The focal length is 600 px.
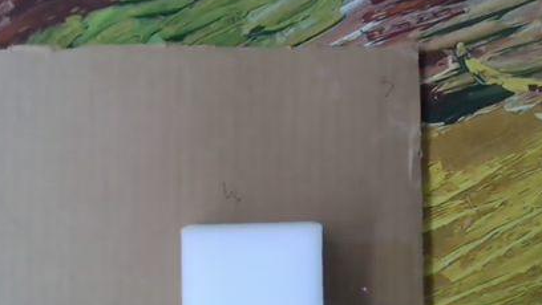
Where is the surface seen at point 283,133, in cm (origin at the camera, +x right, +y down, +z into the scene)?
(0.7, -1.0, 32.7)

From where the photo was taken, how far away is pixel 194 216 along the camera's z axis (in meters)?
0.323

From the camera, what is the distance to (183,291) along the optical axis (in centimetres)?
29.6

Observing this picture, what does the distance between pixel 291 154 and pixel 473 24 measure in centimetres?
12.4

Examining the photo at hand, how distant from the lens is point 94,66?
331 mm

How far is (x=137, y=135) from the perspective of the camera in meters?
0.328

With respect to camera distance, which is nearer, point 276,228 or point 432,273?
point 276,228

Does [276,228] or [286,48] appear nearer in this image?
[276,228]

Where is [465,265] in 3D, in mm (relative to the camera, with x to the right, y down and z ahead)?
(106, 62, 326)

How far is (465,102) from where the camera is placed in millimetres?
333

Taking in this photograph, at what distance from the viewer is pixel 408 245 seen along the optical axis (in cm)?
32.1

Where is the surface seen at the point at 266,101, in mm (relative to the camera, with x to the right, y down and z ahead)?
(-3, -28, 329)

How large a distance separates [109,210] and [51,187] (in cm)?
3.4

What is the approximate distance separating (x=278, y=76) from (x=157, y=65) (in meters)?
0.067

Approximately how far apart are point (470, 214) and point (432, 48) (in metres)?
0.094

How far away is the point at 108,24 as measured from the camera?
337mm

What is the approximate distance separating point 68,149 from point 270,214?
115 mm

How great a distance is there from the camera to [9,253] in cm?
32.2

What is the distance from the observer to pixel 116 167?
32.6 cm
